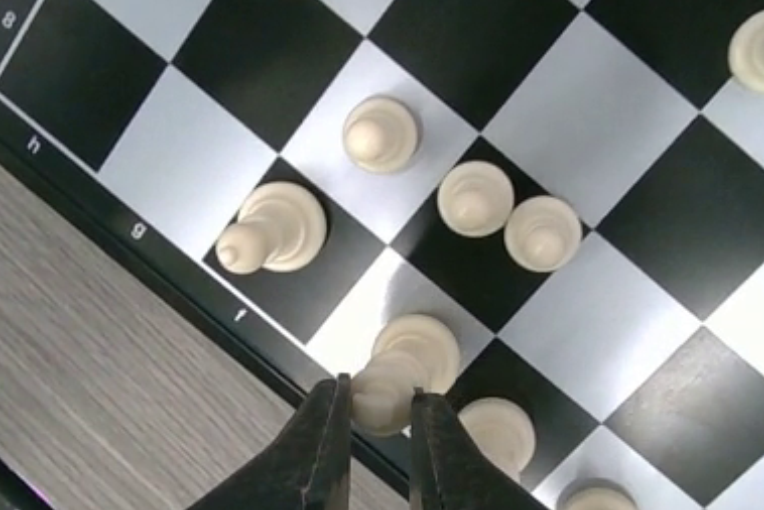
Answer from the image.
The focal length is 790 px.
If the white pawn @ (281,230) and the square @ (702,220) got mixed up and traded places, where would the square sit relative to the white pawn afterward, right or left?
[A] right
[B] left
[B] left

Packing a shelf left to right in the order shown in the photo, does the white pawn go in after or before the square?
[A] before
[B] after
[A] before

